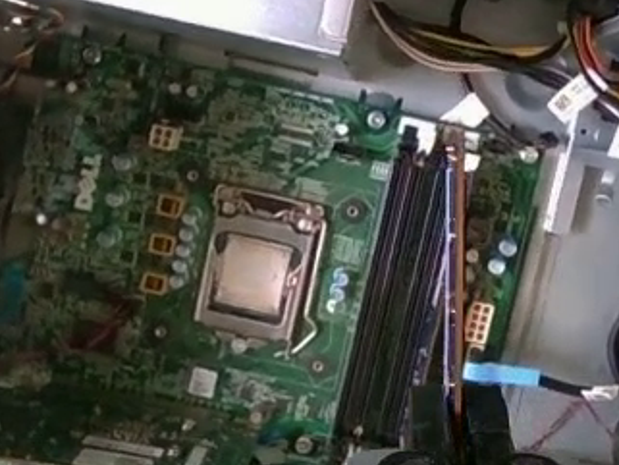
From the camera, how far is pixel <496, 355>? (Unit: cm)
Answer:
About 36.1 centimetres.
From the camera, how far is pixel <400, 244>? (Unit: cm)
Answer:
About 34.8 centimetres.
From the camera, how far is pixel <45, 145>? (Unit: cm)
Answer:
About 36.3 centimetres.
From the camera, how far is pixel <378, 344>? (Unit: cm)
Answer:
About 35.7 centimetres.
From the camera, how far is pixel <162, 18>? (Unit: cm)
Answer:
About 21.4 centimetres.
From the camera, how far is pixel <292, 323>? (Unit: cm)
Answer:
About 36.0 centimetres.
